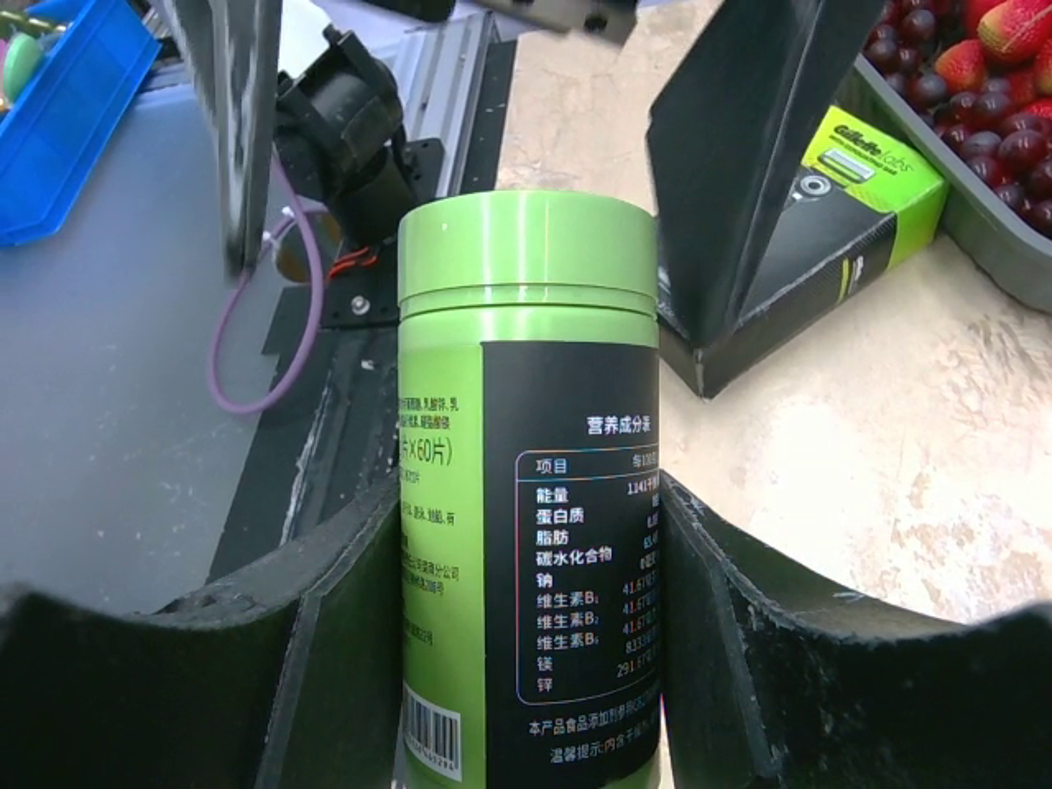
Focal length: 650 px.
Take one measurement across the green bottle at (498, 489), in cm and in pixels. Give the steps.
Physical span ≈ 4.4 cm
Edges: (402, 490), (656, 489)
Span in pixels = √((656 − 402)² + (490 − 489)²) = 254 px
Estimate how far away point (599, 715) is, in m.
0.101
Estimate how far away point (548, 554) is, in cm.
9.9
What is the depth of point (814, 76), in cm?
12.1
